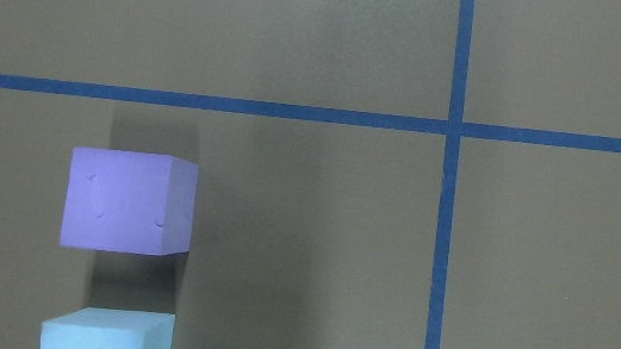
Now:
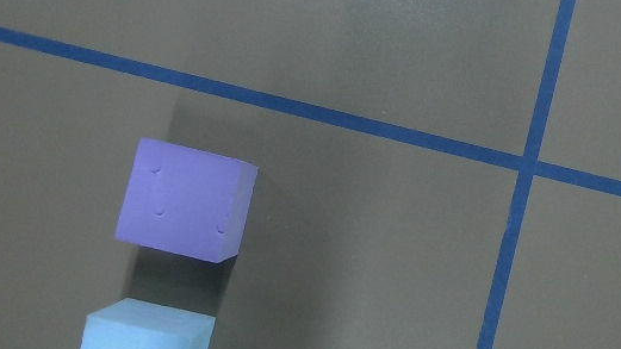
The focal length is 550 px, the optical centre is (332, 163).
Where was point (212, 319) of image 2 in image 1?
[172, 317]
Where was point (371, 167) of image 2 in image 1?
[306, 150]
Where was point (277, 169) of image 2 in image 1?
[216, 165]
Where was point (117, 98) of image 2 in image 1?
[57, 118]
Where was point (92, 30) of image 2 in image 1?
[26, 58]
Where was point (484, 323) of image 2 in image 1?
[433, 284]
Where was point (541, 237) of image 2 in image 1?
[476, 194]
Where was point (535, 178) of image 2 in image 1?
[463, 138]
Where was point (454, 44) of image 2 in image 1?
[369, 24]
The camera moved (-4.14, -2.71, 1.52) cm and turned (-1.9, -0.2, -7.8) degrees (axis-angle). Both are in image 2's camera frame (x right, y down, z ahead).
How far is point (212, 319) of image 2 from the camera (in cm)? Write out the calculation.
In image 1: (172, 317)
Lens distortion: small
With the camera's turn undone = (172, 317) rotated by (1.9, 0.2, 7.8) degrees = (157, 275)
Parallax in x = 157 - 212 = -55 px
Pixels from centre = 157 - 332 = -175 px
Depth = (focal length * move right - pixels from centre * move ahead) / parallax = (550 * (-4.14) - (-175) * 1.52) / (-55) = (-2277 - (-266)) / (-55) = -2011 / (-55) = 36.6 cm
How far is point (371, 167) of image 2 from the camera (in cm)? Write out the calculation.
In image 1: (306, 150)
Lens distortion: small
With the camera's turn undone = (306, 150) rotated by (1.9, 0.2, 7.8) degrees = (311, 129)
Parallax in x = 311 - 371 = -60 px
Pixels from centre = 311 - 332 = -21 px
Depth = (focal length * move right - pixels from centre * move ahead) / parallax = (550 * (-4.14) - (-21) * 1.52) / (-60) = (-2277 - (-31.92)) / (-60) = -2245.08 / (-60) = 37.4 cm
